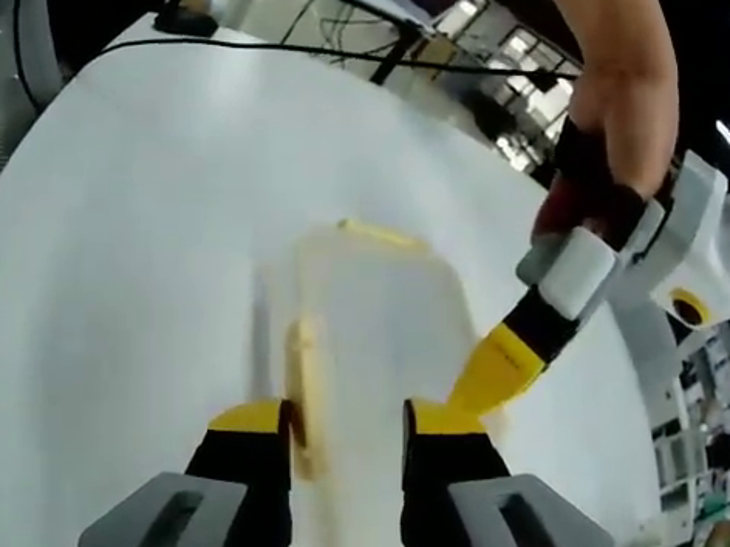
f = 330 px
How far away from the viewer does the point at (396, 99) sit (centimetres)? Approximately 56.7 centimetres
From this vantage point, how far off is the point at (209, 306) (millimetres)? Approximately 175 millimetres
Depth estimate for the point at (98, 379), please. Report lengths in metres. Approximately 0.116 metres
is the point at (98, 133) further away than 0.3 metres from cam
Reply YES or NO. NO
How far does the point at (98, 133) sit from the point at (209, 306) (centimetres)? Approximately 17.6 centimetres
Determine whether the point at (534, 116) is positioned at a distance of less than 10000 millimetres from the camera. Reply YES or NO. YES
